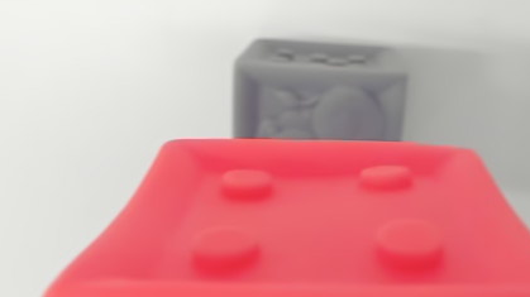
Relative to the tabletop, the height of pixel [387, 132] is 2 inches.
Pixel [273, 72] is 2 inches above the tabletop.
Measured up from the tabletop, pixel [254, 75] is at 2 inches.
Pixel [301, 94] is 2 inches above the tabletop.
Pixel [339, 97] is 2 inches above the tabletop.
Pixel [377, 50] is 0 inches above the tabletop.
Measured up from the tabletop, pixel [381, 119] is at 2 inches.
